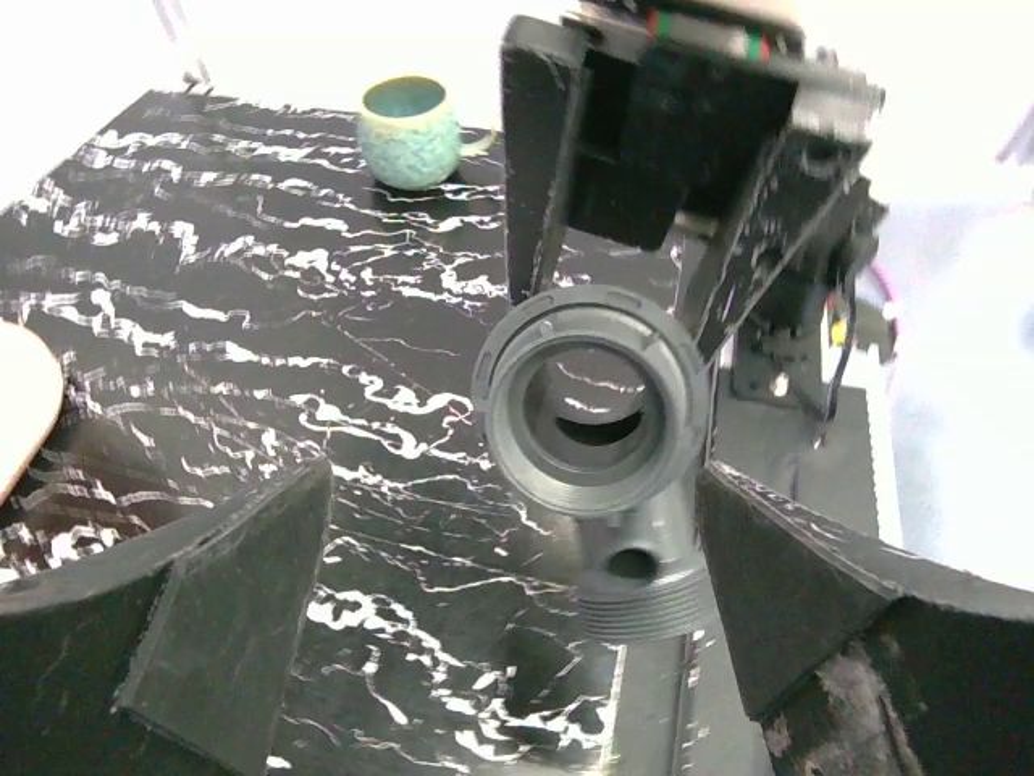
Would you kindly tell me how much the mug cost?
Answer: I'm sorry, but I can't tell the mug's price from a photo.
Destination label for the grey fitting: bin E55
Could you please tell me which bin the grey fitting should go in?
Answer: Bin E55.
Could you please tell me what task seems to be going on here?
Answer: A robotic gripper appears to be handling a grey threaded pipe fitting above a black table with white veining.
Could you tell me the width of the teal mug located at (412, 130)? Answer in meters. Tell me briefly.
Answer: The teal mug located at (412, 130) has a width of 0.101 meters.
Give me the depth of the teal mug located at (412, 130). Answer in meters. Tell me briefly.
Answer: In this image, the depth of the teal mug located at (412, 130) is roughly 0.603 meters.
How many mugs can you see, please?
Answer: Just one mug.
